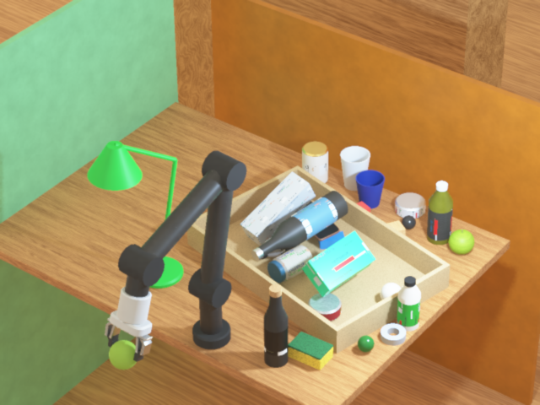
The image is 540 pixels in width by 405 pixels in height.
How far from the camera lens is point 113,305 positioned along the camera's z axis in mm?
4414

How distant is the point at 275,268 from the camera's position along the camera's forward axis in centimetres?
444.7

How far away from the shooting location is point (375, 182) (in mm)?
4757

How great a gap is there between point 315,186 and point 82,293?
2.415ft

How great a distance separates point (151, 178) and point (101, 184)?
0.658 metres

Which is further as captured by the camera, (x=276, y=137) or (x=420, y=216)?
(x=276, y=137)

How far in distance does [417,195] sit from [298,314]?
24.23 inches

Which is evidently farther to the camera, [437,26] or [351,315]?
[437,26]

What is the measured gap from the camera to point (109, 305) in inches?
173.88

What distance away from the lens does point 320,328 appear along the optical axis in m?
4.266

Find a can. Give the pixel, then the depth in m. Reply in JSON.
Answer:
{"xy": [315, 159], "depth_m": 4.773}

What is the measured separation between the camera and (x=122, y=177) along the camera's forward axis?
13.834 feet

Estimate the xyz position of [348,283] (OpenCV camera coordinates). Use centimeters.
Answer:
(20.6, 21.3, 447.5)

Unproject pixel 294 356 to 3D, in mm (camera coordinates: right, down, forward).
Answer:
(60, 385, 4232)

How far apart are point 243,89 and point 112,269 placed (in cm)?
99.0

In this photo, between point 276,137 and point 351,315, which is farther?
point 276,137

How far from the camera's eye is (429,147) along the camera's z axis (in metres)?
4.928

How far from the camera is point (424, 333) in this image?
533.7 cm
